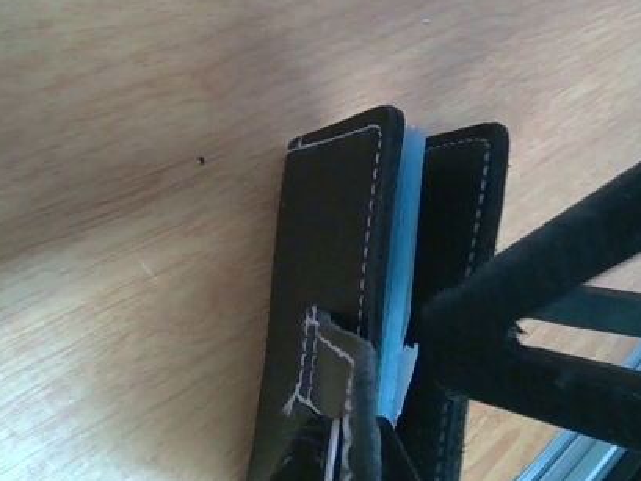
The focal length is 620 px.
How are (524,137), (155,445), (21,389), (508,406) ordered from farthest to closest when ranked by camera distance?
(524,137) > (155,445) > (21,389) > (508,406)

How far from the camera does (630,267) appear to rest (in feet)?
1.027

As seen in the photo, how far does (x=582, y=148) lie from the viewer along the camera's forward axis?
0.278m

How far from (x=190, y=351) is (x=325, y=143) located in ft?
0.220

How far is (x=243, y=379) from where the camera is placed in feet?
0.578

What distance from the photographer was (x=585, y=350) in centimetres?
29.1

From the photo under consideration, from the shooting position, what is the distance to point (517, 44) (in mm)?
244

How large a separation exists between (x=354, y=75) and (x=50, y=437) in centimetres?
13.2

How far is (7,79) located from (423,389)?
110mm

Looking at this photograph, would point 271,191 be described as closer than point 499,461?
Yes

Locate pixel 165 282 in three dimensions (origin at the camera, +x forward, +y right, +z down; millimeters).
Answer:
(160, -40, 11)

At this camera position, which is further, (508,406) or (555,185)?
(555,185)

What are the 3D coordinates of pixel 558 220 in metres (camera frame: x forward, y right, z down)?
(0.088, 0.035, -0.003)

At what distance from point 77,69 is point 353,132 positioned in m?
0.067

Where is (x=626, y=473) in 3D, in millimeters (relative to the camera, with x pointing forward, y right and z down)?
(306, 155, 119)

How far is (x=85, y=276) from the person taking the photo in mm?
148

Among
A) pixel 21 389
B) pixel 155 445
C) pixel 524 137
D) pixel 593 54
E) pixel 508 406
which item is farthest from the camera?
pixel 593 54

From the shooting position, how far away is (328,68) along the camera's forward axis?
0.187 metres

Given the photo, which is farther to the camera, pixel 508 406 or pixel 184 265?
pixel 184 265

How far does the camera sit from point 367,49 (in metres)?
0.196

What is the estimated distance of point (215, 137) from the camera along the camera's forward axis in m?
0.165

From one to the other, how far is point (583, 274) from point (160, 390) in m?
0.114

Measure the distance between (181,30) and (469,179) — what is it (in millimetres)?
85
